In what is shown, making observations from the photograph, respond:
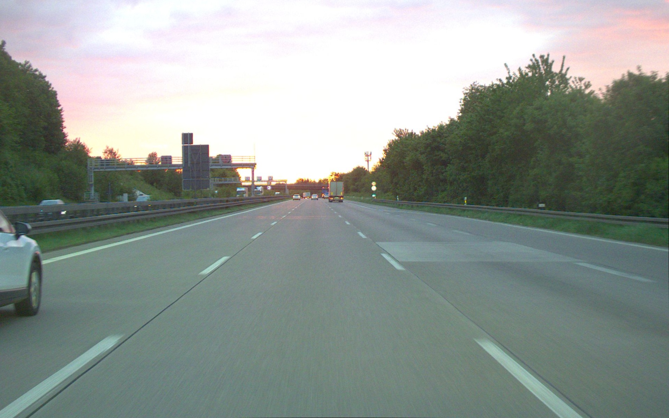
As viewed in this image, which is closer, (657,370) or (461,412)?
(461,412)

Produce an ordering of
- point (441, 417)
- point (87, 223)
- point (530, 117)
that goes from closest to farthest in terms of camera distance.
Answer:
point (441, 417)
point (87, 223)
point (530, 117)

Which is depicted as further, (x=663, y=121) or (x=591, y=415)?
(x=663, y=121)

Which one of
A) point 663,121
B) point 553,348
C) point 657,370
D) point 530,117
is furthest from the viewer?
point 530,117

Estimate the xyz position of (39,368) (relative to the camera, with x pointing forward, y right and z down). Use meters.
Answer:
(10.01, -2.45, 1.37)

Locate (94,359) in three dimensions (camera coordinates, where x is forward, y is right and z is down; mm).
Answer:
(10554, -2099, 1359)

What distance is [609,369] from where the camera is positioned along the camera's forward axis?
33.3 feet

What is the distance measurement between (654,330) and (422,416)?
588 cm

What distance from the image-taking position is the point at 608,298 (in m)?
17.0

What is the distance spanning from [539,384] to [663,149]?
145 ft

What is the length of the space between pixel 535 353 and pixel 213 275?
34.1 feet

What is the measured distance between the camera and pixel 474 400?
8.62 metres

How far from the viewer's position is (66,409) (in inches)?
323

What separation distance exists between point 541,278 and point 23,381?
1263 centimetres

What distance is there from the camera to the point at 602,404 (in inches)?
335

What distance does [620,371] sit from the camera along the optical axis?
1005 centimetres

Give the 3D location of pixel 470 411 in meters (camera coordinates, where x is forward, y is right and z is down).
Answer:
(8.17, 0.95, 1.41)

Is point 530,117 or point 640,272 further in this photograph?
point 530,117

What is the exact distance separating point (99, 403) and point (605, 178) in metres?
57.8

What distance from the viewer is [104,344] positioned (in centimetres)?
1163

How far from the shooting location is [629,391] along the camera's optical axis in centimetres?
899

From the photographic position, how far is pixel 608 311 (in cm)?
1512

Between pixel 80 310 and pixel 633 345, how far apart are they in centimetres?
681
